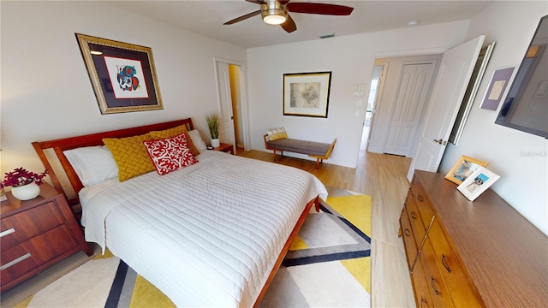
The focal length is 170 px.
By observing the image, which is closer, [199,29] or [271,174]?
[271,174]

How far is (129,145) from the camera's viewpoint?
1.90m

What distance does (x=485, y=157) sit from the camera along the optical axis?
1.47 meters

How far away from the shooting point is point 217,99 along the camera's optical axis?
3.34m

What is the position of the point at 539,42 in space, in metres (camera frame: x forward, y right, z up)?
(1.04, 1.59, 0.67)

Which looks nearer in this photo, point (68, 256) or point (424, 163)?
point (68, 256)

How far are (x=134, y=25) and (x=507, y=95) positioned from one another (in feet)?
11.9

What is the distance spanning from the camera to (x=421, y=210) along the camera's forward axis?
1.34 meters

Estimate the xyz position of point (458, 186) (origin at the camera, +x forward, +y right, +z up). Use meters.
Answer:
(1.36, 1.44, -0.26)

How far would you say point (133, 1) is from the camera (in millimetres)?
1827

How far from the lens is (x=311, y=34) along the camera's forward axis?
2916mm

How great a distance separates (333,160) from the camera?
3717 mm

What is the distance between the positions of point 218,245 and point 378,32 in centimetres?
360

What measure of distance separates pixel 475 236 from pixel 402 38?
2.91 metres

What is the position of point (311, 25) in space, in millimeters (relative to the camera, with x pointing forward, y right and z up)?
(2502, 534, 1849)

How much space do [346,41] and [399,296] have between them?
137 inches

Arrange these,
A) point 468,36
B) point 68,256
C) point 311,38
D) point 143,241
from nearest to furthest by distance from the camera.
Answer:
1. point 143,241
2. point 68,256
3. point 468,36
4. point 311,38

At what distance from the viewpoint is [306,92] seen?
3572 millimetres

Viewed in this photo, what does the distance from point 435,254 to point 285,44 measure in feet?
12.4

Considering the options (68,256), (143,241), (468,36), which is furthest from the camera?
(468,36)

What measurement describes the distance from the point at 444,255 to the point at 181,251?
1.47 metres

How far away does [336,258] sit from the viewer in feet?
5.40

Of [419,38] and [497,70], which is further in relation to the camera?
[419,38]
